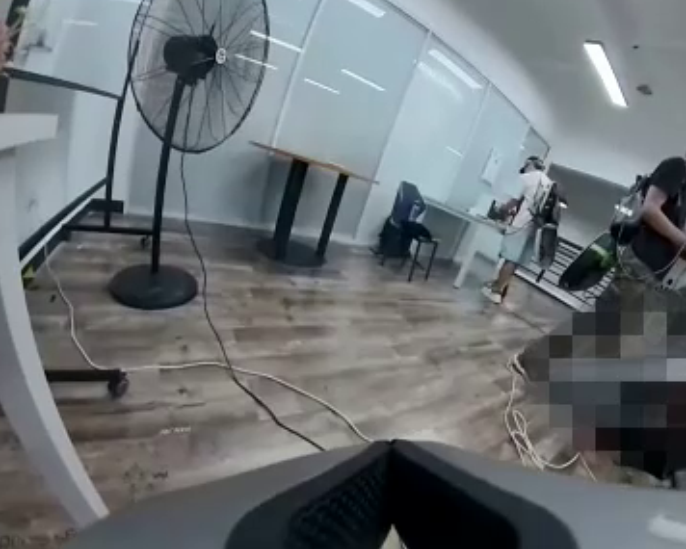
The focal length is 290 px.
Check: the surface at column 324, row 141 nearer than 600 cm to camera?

Yep

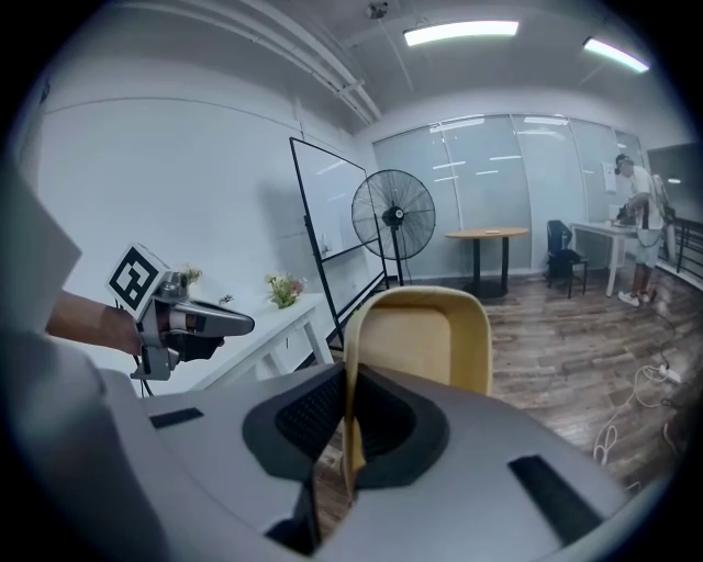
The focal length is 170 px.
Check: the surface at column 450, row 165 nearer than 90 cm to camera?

Nope

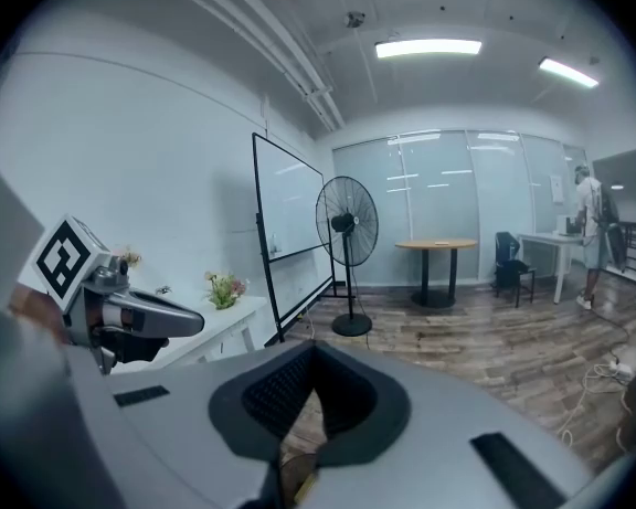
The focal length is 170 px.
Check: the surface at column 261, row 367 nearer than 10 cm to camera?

Yep

